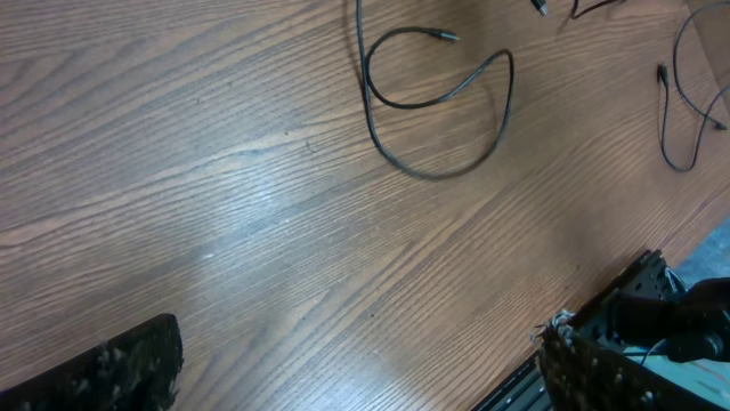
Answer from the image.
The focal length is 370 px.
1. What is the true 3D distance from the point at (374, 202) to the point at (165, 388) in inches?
12.7 in or so.
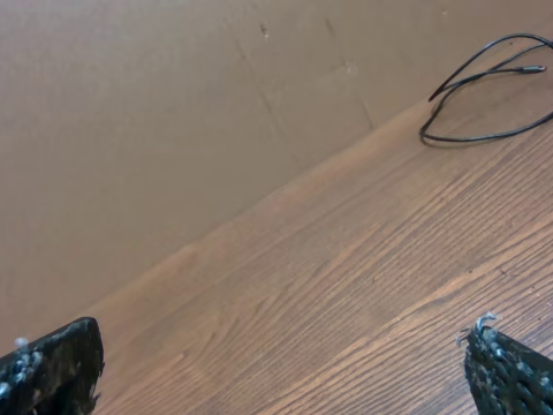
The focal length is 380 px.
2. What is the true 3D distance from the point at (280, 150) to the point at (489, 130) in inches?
12.2 in or so.
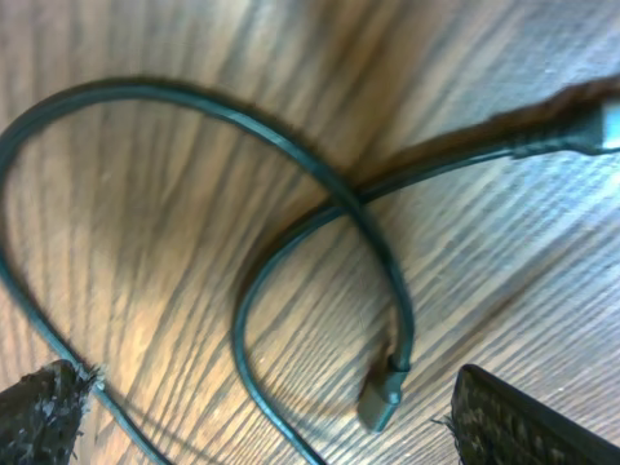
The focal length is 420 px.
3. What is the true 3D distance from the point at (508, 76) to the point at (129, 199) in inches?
3.8 in or so.
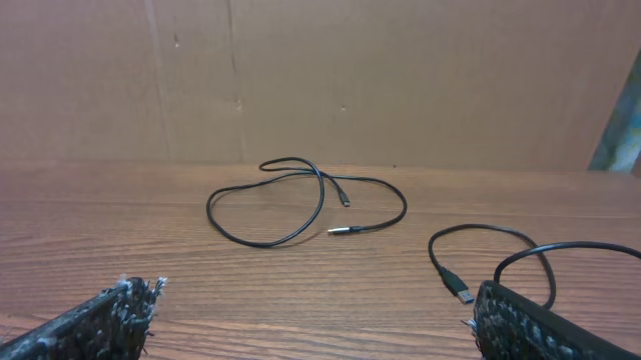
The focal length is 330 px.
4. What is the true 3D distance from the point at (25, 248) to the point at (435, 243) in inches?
20.2 in or so.
